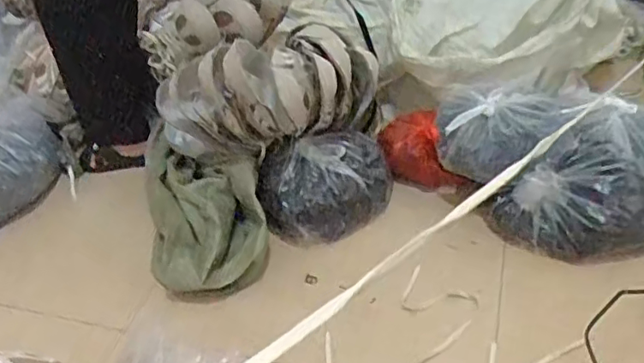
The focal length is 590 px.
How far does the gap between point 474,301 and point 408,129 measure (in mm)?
370

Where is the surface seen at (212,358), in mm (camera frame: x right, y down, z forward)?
(-180, 292, 968)

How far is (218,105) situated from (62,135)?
549 mm

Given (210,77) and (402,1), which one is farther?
(402,1)

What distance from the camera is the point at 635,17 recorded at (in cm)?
144.6

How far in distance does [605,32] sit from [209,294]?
100.4 centimetres

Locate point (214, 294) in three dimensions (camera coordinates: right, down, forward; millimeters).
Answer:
(-196, 206, 1071)

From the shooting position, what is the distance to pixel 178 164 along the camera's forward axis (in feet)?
3.944

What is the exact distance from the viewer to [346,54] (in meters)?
1.104

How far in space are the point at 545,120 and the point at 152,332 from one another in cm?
78.6

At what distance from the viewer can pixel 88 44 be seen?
1.253 meters

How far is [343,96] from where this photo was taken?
3.732 ft

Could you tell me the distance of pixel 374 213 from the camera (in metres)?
1.106

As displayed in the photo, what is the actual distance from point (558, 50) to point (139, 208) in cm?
98.4

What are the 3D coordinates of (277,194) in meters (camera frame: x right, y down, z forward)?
(-0.083, 0.025, 1.097)

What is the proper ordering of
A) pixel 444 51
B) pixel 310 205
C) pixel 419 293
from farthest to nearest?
1. pixel 444 51
2. pixel 310 205
3. pixel 419 293

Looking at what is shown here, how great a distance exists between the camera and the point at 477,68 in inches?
46.09

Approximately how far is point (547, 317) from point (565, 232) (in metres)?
0.162

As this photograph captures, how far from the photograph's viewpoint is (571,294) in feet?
3.428

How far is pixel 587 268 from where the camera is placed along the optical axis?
40.53 inches

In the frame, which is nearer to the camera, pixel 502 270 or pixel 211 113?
pixel 502 270

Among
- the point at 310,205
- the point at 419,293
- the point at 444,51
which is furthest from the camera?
the point at 444,51

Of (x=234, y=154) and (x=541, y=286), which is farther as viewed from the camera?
(x=234, y=154)
